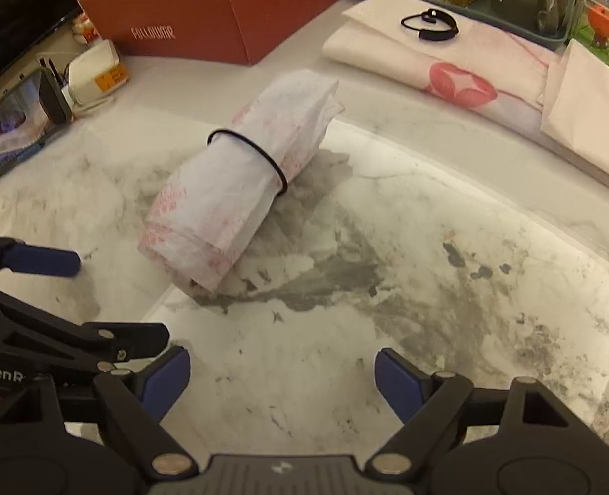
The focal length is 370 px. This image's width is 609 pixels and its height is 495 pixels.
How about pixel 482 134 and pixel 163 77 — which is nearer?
pixel 482 134

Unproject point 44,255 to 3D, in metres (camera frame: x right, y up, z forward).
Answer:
(-0.168, -0.002, 0.197)

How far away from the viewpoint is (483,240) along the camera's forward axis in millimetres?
186

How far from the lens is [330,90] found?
0.21 m

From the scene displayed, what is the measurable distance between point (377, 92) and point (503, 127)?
97 millimetres

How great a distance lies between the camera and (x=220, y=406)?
0.545ft

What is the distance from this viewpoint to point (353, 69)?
281 mm

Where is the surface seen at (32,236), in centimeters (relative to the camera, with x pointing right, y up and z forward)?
(-23.5, 1.4, 25.8)

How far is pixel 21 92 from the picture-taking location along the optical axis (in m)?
0.28

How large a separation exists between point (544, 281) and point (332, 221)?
12.5 centimetres

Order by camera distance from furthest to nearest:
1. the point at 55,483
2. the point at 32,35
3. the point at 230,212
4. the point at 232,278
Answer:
1. the point at 32,35
2. the point at 232,278
3. the point at 230,212
4. the point at 55,483

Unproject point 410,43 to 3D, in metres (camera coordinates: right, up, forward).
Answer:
(0.088, 0.168, 0.262)

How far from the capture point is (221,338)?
184 mm

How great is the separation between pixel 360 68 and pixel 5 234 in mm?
360

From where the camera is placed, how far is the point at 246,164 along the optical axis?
18.3 centimetres

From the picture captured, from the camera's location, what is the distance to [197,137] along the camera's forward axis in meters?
0.27

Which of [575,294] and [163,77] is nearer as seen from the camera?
[575,294]

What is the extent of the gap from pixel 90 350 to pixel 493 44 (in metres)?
0.36

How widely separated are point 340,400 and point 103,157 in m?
0.28

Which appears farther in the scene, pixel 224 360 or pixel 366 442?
pixel 224 360

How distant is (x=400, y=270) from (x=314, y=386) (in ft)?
0.24

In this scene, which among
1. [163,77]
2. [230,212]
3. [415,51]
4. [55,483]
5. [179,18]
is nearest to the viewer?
[55,483]

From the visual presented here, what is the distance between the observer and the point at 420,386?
101mm
